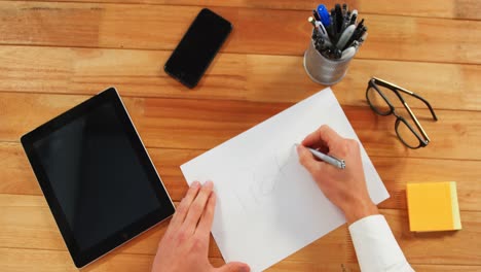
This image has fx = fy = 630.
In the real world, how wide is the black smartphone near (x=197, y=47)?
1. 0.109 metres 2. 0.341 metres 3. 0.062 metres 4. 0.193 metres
3

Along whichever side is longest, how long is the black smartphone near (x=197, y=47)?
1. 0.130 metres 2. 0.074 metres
1

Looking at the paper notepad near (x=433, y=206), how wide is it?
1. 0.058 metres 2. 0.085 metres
2

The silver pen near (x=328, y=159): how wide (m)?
0.012 metres

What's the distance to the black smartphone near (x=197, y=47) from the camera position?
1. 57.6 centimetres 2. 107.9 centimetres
2

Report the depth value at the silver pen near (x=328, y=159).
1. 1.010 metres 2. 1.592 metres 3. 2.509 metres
1

